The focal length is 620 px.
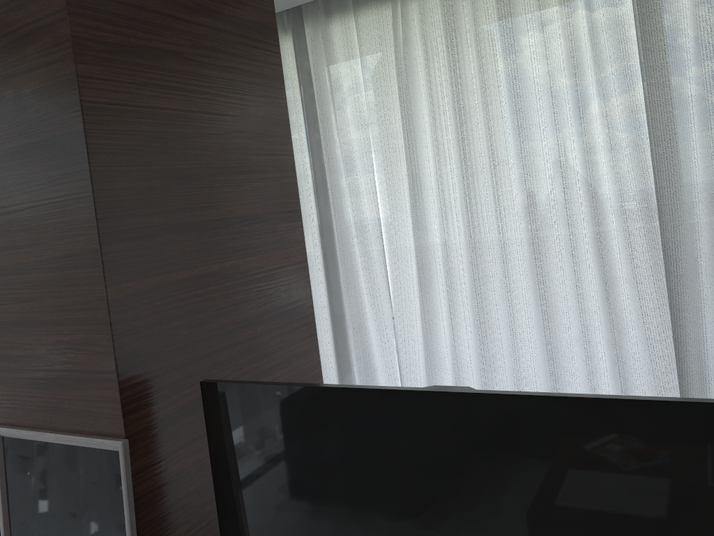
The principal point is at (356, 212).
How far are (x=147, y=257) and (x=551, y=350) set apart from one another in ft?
5.18

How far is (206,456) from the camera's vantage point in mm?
1568

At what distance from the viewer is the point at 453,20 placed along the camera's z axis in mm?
2449

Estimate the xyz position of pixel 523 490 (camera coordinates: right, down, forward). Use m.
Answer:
(0.29, 0.49, 1.09)

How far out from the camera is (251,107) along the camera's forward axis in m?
1.88

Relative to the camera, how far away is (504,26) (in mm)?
2348

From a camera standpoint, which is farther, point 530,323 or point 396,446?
point 530,323

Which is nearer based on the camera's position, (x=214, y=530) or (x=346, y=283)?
(x=214, y=530)

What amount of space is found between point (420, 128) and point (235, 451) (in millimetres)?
1588

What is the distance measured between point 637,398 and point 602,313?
1390mm

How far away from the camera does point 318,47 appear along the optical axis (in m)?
2.78

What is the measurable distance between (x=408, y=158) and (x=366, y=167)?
0.78 feet

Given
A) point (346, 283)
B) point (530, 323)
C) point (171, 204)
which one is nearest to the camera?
point (171, 204)

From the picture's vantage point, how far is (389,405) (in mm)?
1207

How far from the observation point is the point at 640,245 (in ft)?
7.27

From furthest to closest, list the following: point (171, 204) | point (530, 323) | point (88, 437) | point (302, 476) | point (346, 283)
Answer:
point (346, 283) > point (530, 323) > point (171, 204) > point (88, 437) > point (302, 476)

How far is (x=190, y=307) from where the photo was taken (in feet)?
5.16

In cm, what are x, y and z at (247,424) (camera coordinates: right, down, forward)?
(-25, 48, 139)

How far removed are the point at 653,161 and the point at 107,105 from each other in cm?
177

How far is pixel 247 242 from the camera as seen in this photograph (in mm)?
1795

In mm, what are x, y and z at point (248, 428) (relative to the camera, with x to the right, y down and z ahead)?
(-244, 484, 1388)

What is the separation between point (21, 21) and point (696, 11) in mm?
1980

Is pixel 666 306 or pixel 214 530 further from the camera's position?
pixel 666 306
